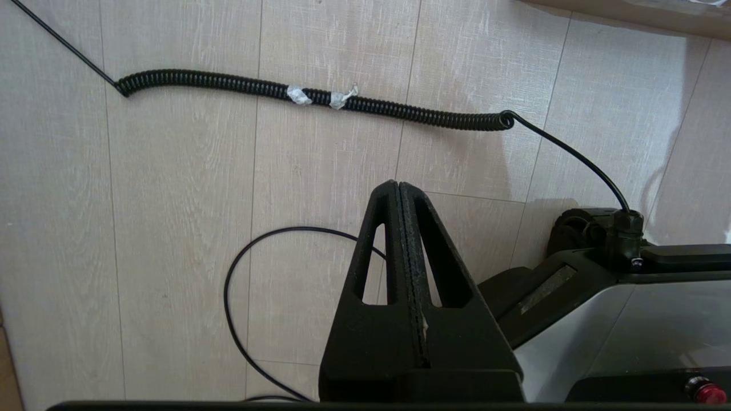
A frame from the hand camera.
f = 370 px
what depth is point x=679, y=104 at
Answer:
53.2 centimeters
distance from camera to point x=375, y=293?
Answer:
59.7 centimeters
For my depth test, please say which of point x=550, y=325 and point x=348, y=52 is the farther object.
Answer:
Point x=348, y=52
